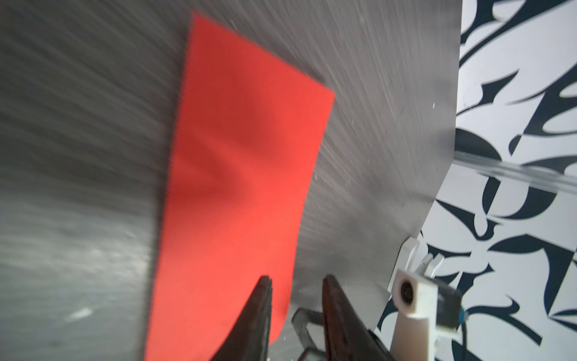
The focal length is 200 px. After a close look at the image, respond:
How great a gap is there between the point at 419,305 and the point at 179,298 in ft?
0.59

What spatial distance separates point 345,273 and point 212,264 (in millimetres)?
224

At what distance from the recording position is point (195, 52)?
0.09m

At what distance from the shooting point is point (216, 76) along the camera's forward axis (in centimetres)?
10.0

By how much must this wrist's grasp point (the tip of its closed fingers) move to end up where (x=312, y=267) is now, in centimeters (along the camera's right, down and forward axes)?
(2.1, 4.8, 13.2)

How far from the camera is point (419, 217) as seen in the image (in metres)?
0.55

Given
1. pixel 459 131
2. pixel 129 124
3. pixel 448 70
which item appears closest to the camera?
pixel 129 124

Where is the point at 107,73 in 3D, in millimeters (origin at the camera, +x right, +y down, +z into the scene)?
(-70, -35, 75)

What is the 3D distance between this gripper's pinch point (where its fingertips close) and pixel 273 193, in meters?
0.07

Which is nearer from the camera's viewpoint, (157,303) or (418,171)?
(157,303)

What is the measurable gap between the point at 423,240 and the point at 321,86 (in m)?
0.70

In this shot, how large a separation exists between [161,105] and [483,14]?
492 mm

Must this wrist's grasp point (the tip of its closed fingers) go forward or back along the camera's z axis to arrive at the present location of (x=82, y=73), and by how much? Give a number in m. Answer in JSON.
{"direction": "back", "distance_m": 0.023}

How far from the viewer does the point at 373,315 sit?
52.5 cm

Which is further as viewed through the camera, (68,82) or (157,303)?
(157,303)

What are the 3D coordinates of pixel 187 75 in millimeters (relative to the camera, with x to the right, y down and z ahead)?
(-49, -42, 92)

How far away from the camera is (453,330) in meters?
0.16

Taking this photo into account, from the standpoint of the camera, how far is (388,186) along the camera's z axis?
1.030ft

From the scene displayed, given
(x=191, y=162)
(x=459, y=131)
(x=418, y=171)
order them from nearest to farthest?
(x=191, y=162)
(x=418, y=171)
(x=459, y=131)

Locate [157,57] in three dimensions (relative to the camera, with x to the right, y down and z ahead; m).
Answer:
(-0.057, -0.045, 0.083)

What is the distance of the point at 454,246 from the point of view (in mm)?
609

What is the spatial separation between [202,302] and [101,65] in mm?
133

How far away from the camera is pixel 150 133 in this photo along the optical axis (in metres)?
0.09

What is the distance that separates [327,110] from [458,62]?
37.7 centimetres

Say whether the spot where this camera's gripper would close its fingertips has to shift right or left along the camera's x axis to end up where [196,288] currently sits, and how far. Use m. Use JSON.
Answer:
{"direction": "left", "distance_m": 0.062}

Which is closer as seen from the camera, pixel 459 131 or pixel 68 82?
pixel 68 82

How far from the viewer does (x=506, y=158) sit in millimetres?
579
